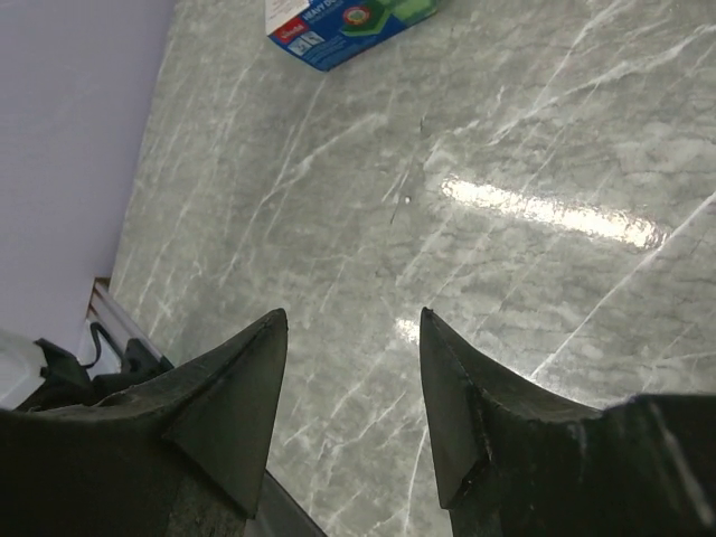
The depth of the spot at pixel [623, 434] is 0.03 m.
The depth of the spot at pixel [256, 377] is 0.11 m.
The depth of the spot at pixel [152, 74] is 0.67 m.
